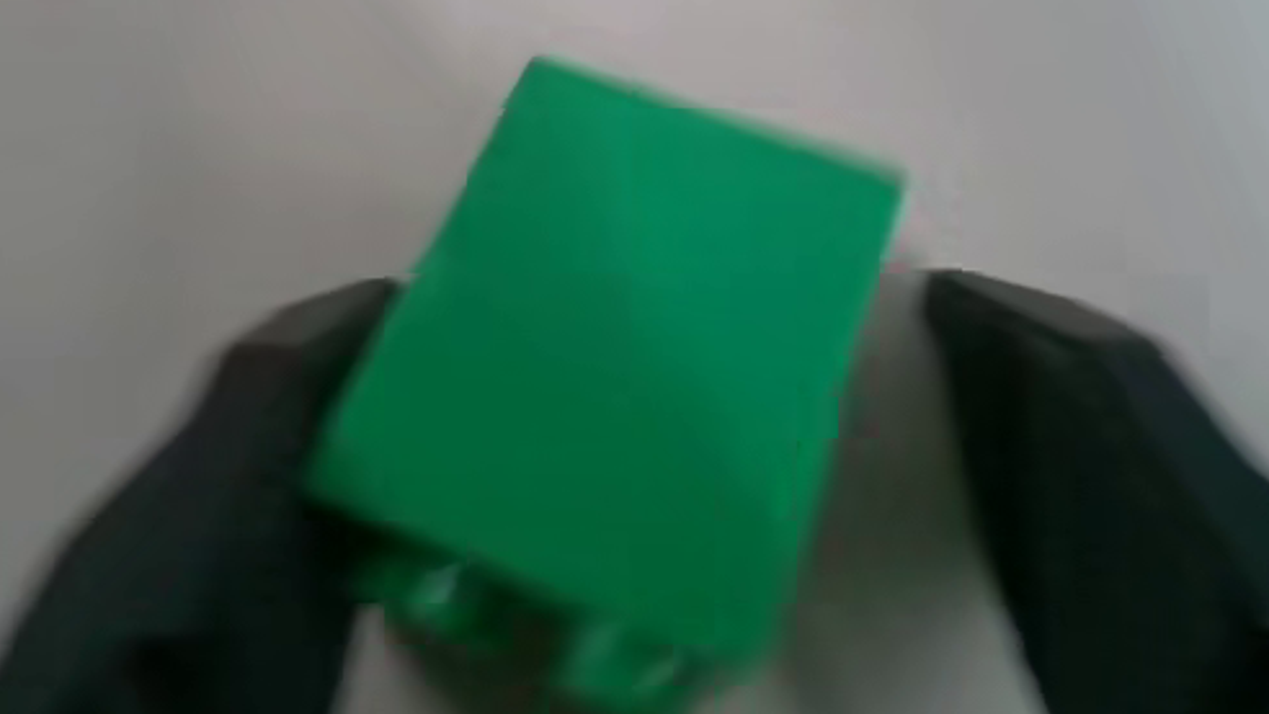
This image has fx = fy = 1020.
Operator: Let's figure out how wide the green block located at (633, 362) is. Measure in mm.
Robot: 35 mm
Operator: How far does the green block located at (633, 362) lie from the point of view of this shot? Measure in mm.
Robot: 77 mm
